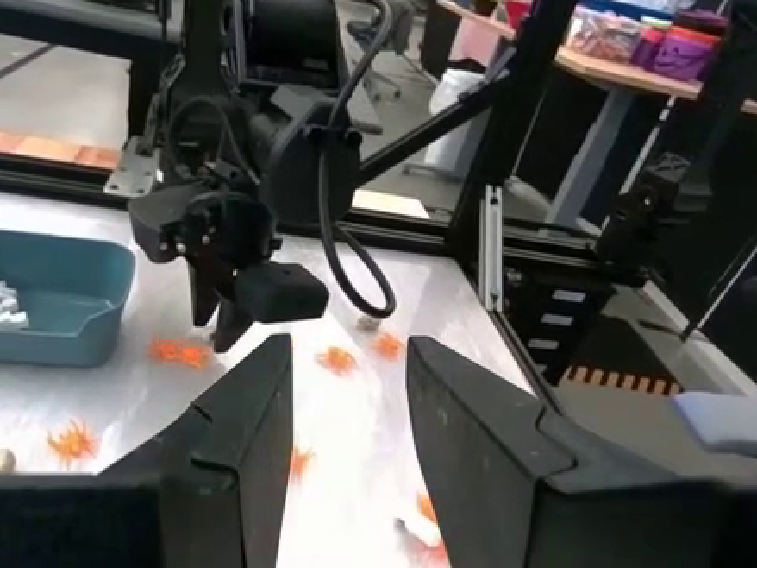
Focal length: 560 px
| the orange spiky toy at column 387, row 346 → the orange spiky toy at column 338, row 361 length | 6 centimeters |
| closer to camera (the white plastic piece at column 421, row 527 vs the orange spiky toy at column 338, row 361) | the white plastic piece |
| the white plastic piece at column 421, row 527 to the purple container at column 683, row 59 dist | 229 centimeters |
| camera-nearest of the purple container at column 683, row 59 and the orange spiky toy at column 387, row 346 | the orange spiky toy |
